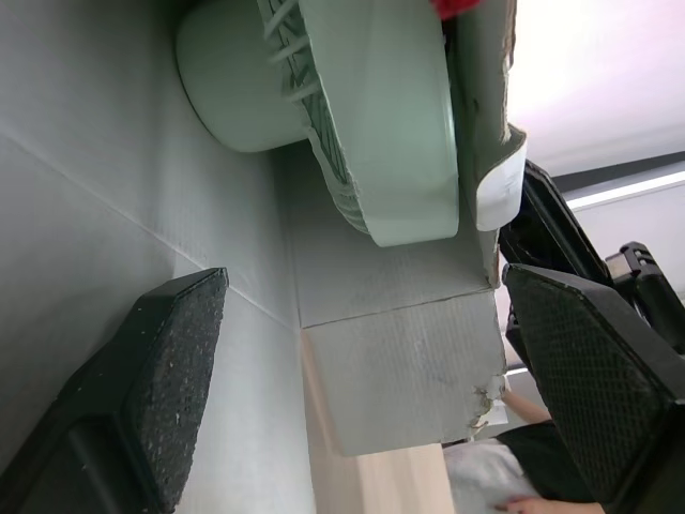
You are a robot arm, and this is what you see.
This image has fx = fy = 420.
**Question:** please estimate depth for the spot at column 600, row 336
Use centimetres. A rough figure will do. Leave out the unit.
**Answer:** 7

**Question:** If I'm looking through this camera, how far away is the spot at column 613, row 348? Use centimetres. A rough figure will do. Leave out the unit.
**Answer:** 6

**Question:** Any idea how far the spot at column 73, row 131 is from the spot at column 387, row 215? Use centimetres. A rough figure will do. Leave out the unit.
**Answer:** 7

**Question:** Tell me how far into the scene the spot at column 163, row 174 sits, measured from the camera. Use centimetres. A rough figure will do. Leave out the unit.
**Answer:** 10

